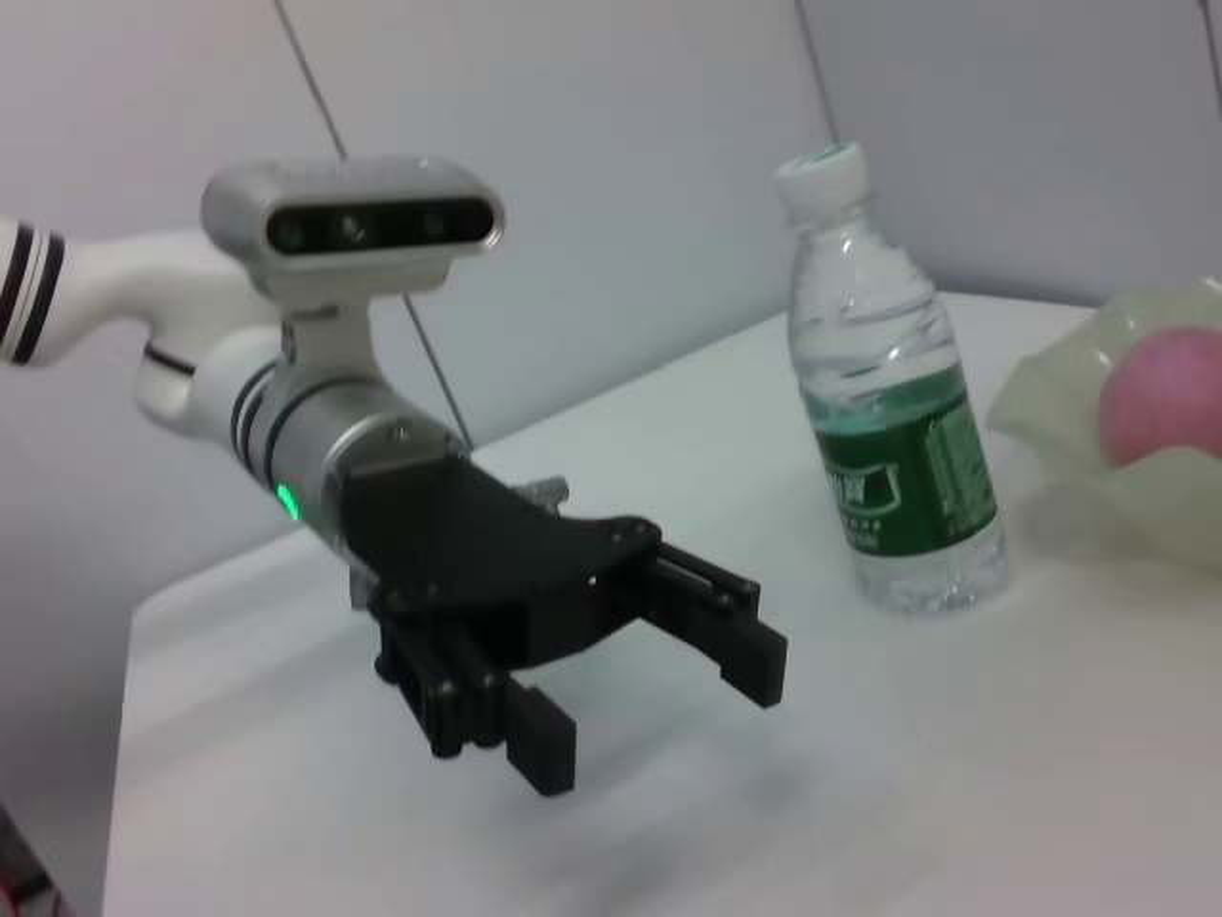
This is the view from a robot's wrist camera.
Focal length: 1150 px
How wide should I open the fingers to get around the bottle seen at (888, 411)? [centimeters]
5.6 cm

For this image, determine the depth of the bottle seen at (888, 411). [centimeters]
40.4 cm

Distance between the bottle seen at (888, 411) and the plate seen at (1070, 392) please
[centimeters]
12.6 cm

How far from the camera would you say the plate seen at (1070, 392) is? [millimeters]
487 mm

